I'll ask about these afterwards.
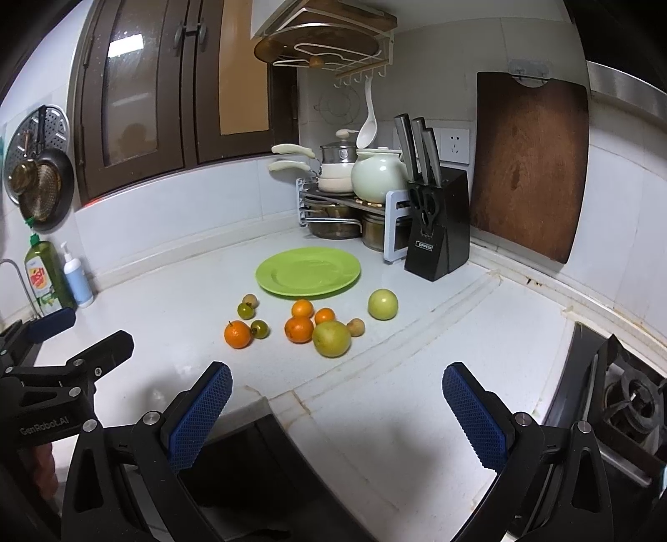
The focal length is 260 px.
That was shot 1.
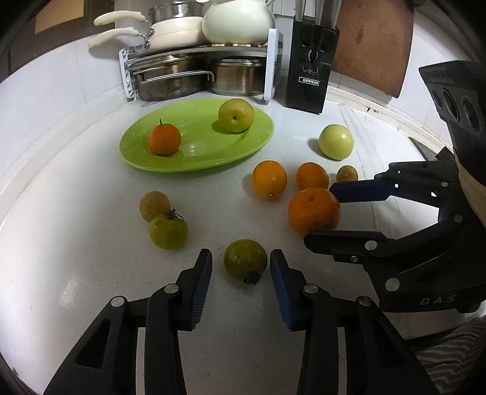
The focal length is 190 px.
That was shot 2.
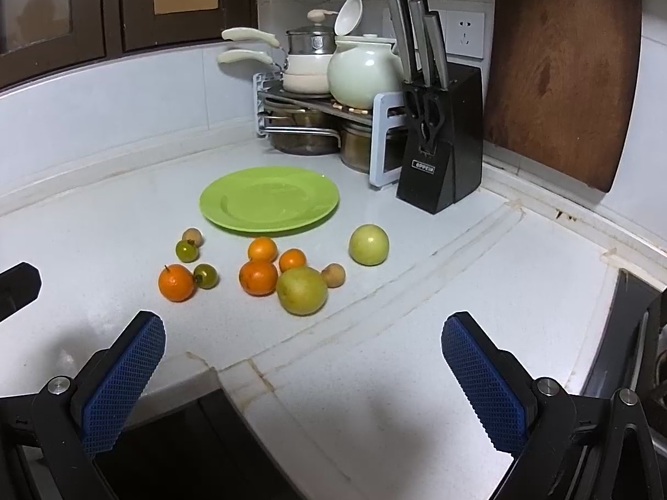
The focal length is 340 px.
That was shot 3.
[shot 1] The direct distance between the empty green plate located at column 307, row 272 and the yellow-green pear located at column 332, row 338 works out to 25.9 centimetres.
